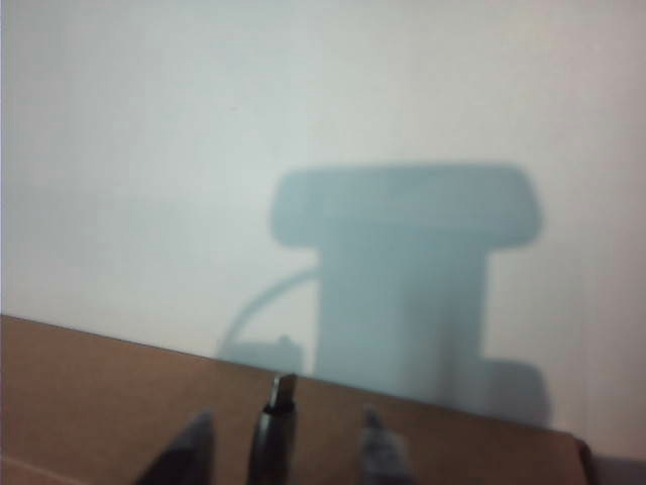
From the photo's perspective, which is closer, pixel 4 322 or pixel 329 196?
pixel 329 196

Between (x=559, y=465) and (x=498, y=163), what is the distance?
8.9 cm

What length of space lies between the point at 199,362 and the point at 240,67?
4.32 inches

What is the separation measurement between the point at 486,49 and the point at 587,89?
0.097ft

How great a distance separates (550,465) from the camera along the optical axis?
13.2 cm

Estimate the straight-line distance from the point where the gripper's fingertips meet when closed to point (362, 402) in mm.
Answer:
68

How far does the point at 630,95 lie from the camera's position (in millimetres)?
122

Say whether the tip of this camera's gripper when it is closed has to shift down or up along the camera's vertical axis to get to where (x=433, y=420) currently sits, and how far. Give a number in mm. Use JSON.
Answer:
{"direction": "down", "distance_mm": 20}

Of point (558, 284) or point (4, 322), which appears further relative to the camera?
point (4, 322)

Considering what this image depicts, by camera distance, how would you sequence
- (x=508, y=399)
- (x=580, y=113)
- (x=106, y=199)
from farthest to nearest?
(x=106, y=199)
(x=508, y=399)
(x=580, y=113)

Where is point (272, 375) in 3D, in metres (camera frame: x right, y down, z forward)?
(-0.022, 0.049, 0.172)

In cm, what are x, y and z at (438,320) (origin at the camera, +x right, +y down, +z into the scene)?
(3.5, 2.5, 15.1)

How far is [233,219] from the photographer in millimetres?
167

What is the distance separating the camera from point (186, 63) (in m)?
0.159

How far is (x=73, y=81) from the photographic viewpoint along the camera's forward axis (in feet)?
0.574

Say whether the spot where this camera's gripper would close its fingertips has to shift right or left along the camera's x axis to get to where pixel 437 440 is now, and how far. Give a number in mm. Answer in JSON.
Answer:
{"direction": "right", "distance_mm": 42}

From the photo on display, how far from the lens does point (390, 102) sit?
141 millimetres

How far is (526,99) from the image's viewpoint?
13.0 centimetres

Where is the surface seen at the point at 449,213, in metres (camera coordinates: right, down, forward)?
(0.037, -0.009, 0.143)

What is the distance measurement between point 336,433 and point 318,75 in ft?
0.368

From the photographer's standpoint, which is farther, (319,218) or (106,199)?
(106,199)

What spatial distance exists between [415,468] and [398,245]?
6.6 cm

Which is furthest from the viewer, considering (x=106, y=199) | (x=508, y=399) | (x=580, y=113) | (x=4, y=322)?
(x=4, y=322)

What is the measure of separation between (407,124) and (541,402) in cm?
9.8

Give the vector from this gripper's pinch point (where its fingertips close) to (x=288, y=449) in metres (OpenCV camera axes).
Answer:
(0.000, 0.008, 0.007)

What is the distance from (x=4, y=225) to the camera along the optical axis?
0.203 m

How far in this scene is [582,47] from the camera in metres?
0.123
